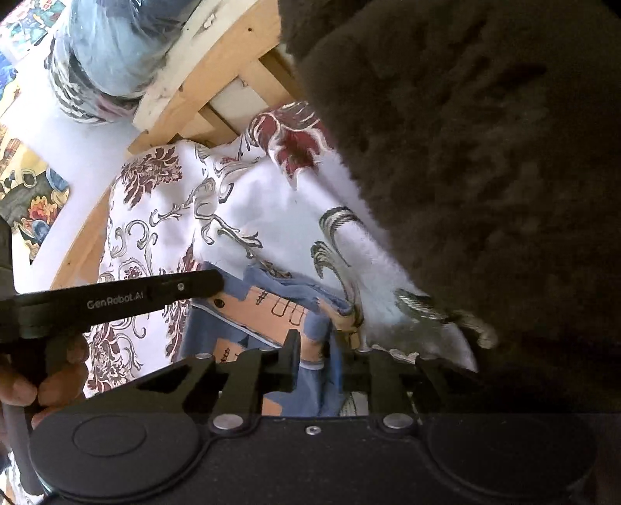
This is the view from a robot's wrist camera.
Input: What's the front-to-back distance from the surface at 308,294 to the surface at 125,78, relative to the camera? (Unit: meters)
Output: approx. 0.146m
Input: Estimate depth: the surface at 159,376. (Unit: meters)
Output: approx. 0.072m
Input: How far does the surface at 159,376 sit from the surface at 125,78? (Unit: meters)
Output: approx. 0.510m
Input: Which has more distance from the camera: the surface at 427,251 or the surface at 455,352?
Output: the surface at 455,352
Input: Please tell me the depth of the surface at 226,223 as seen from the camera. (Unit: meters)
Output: approx. 0.237m
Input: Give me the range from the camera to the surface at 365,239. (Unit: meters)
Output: approx. 0.111m
